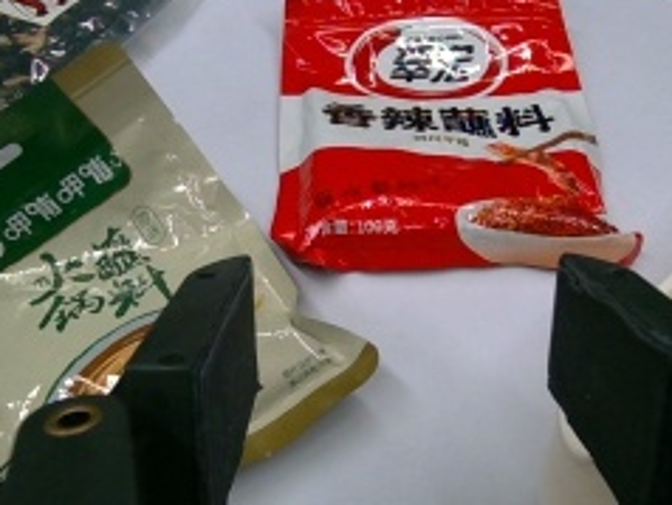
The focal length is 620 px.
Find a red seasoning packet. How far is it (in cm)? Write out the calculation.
Location: (439, 142)
Endpoints: (281, 116), (586, 110)
Apparent size = √((586 - 281)² + (116 - 110)²) = 305 px
Physical size ≈ 15.1 cm
Depth = focal length × physical size / apparent size = 620 × 15.1 / 305 = 30.7 cm
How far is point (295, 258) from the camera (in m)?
0.24
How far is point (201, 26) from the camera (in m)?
0.37
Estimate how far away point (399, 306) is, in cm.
23.4
